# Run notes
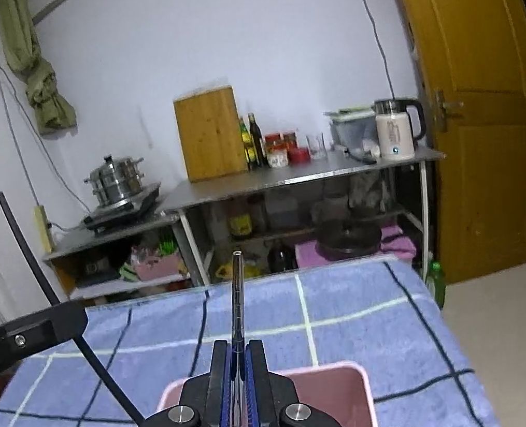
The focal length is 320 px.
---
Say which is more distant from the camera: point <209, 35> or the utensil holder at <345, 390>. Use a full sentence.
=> Of point <209, 35> and the utensil holder at <345, 390>, the one sitting further away is point <209, 35>.
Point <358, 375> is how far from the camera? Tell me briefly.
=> Point <358, 375> has a depth from the camera of 0.19 m.
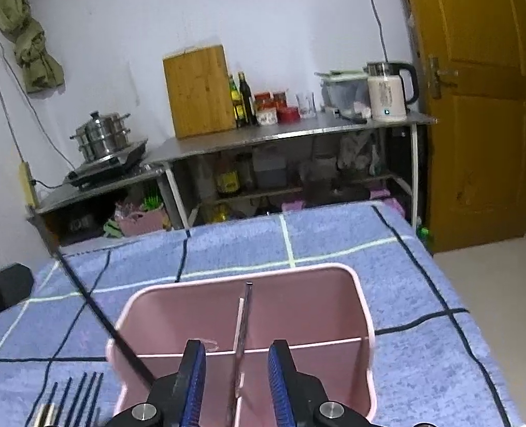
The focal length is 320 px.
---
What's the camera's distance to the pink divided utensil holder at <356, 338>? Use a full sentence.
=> The camera sees the pink divided utensil holder at <356, 338> at a depth of 0.17 m.
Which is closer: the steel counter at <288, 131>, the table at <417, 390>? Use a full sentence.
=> Of the steel counter at <288, 131> and the table at <417, 390>, the camera is closer to the table.
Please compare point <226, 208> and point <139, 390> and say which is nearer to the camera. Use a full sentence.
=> Of point <226, 208> and point <139, 390>, the camera is closer to point <139, 390>.
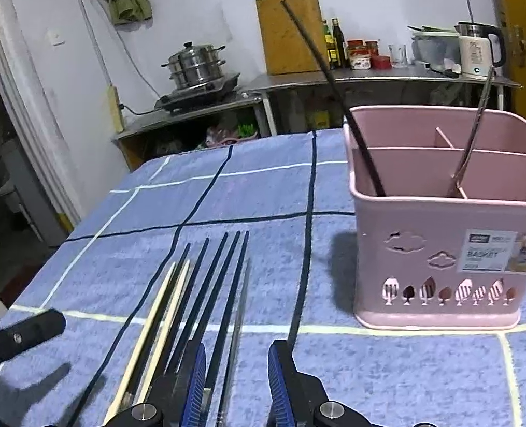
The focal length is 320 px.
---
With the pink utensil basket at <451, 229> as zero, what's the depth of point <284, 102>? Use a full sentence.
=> Behind the pink utensil basket at <451, 229>, at a greater camera distance, sits point <284, 102>, by 1.31 m.
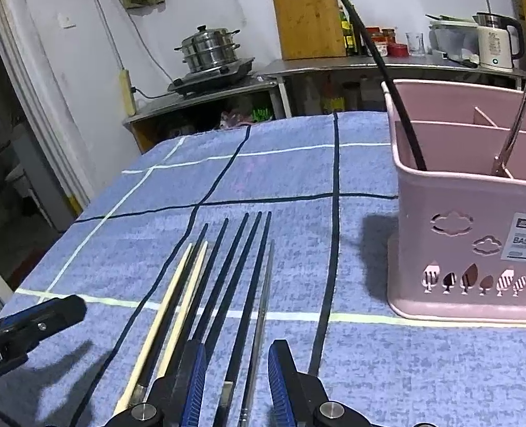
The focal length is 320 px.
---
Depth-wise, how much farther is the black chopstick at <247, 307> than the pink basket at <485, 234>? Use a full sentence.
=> The camera's distance to the black chopstick at <247, 307> is greater than its distance to the pink basket at <485, 234> by 0.09 m.
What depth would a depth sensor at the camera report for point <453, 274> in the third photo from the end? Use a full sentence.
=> From the lens, point <453, 274> in the third photo from the end is about 1.31 m away.
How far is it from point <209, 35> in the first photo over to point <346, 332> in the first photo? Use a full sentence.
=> Point <209, 35> in the first photo and point <346, 332> in the first photo are 1.51 m apart.
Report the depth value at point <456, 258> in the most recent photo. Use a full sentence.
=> The depth of point <456, 258> in the most recent photo is 0.17 m.
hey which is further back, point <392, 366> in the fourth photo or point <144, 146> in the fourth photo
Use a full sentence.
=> Of the two, point <392, 366> in the fourth photo and point <144, 146> in the fourth photo, the farther is point <144, 146> in the fourth photo.
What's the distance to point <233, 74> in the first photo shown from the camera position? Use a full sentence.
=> Point <233, 74> in the first photo shown is at a depth of 1.48 m.
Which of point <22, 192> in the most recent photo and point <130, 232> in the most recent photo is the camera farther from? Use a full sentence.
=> As for point <22, 192> in the most recent photo and point <130, 232> in the most recent photo, the farther away is point <22, 192> in the most recent photo.
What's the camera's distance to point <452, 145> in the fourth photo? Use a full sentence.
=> Point <452, 145> in the fourth photo sits 0.17 m from the camera.
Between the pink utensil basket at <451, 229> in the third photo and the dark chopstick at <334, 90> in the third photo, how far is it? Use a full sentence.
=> The pink utensil basket at <451, 229> in the third photo lies at a distance from the dark chopstick at <334, 90> in the third photo of about 0.11 m.
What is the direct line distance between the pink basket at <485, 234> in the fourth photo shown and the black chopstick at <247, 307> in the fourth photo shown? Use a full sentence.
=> The distance from the pink basket at <485, 234> in the fourth photo shown to the black chopstick at <247, 307> in the fourth photo shown is 0.18 m.
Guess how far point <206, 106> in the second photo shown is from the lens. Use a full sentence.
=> Relative to the camera, point <206, 106> in the second photo shown sits at a depth of 1.47 m.
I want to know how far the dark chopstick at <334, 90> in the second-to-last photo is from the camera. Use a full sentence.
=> Relative to the camera, the dark chopstick at <334, 90> in the second-to-last photo sits at a depth of 0.19 m.
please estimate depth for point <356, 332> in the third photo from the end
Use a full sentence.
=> From the lens, point <356, 332> in the third photo from the end is about 0.17 m away.
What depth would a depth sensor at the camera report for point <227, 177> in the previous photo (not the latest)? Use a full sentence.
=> Measured from the camera, point <227, 177> in the previous photo (not the latest) is 0.52 m away.
